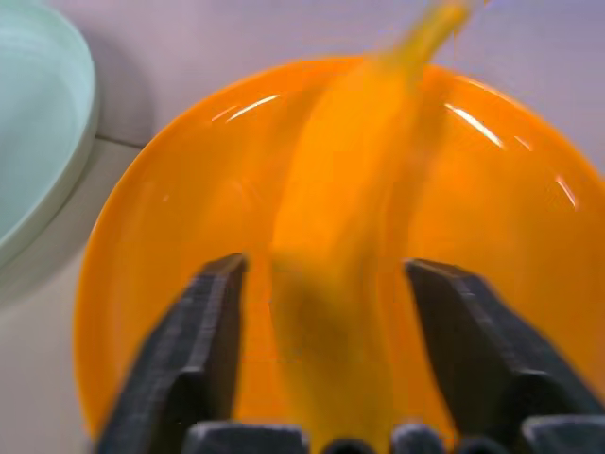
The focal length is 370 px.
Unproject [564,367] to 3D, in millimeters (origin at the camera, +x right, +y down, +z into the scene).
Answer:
(45, 24, 63)

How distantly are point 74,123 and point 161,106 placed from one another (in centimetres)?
4.4

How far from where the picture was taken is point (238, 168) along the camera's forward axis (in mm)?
171

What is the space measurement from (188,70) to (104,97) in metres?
0.048

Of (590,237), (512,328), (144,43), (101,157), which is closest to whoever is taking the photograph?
(512,328)

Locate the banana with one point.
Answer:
[354, 236]

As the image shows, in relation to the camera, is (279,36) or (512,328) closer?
(512,328)

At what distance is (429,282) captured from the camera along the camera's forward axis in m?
0.093

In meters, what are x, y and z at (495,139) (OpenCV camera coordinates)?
(0.086, -0.038, 0.161)

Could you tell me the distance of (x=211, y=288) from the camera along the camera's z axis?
0.075 m

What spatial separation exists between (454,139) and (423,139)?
1.3cm

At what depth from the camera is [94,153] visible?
18.6cm

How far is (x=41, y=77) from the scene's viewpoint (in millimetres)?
207

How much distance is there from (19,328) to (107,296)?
0.163 ft

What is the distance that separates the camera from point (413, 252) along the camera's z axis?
15.2cm

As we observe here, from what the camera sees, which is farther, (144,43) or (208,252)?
(144,43)

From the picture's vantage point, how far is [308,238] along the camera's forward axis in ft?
0.420

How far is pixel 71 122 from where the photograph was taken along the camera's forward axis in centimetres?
19.1
